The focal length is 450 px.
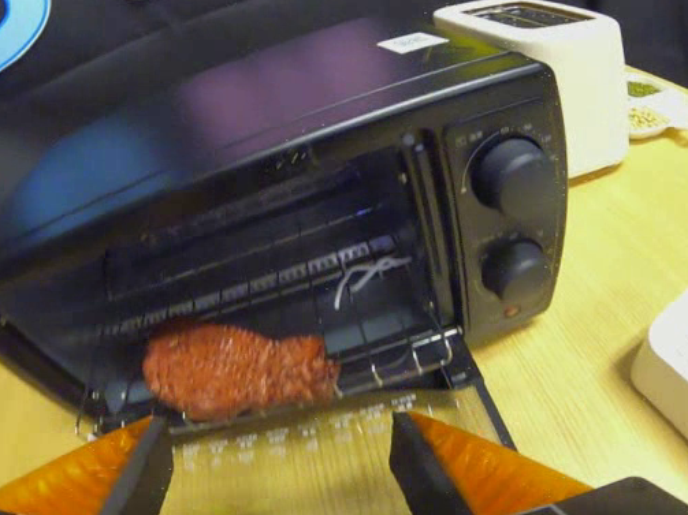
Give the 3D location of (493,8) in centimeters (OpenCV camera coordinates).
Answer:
(17.7, -30.5, 40.1)

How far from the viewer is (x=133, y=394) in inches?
10.54

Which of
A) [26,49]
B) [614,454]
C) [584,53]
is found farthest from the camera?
[26,49]

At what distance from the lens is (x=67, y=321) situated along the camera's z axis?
0.25 m

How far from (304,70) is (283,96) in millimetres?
45

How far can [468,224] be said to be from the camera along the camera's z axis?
0.650 feet

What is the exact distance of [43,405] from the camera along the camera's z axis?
333mm

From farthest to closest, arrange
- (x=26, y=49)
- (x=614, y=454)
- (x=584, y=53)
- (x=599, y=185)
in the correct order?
(x=26, y=49)
(x=599, y=185)
(x=584, y=53)
(x=614, y=454)

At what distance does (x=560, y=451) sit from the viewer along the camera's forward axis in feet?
0.69

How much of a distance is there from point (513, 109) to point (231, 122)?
12.7 cm

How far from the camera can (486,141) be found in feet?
0.57

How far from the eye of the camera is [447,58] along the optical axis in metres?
0.19

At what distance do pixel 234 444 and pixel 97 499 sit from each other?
20.1 centimetres

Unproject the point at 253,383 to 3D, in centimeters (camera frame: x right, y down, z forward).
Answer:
(-4.1, 6.9, 20.1)

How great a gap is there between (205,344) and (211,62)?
22.81 inches

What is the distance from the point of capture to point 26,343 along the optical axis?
20.5cm

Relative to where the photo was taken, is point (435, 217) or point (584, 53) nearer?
point (435, 217)

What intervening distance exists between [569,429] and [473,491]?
0.540ft

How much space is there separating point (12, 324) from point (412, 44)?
289 mm

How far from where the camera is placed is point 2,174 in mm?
588

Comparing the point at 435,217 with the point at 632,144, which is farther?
the point at 632,144

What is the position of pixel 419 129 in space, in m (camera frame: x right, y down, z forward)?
(0.030, -0.056, 0.163)

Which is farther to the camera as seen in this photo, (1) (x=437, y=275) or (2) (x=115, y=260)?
(2) (x=115, y=260)
